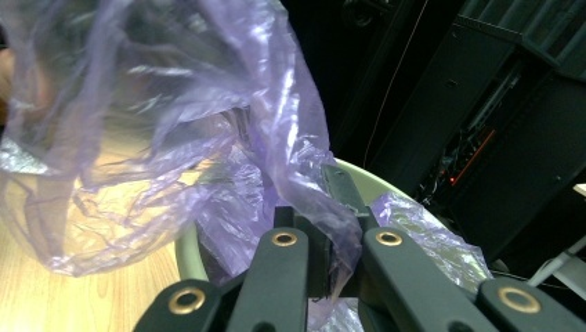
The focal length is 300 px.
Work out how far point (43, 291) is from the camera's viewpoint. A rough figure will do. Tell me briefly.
I'd say 0.3 metres.

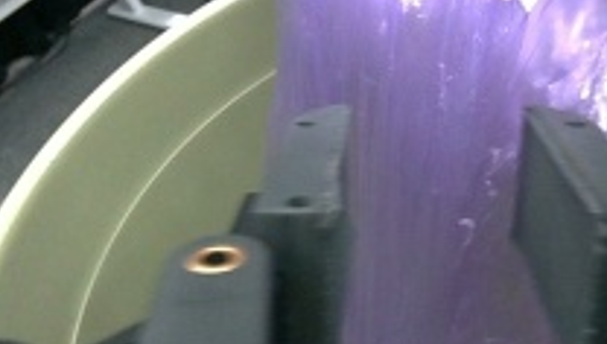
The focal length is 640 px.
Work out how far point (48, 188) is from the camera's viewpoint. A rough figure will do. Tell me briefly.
I'd say 0.2 metres.

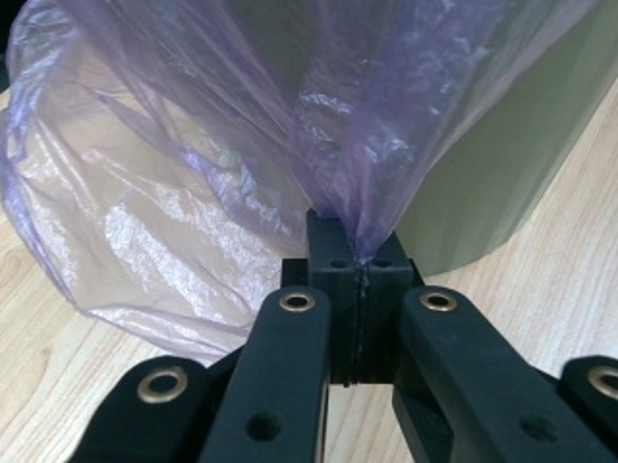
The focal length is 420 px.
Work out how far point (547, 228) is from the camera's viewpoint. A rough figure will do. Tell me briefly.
I'd say 0.2 metres.

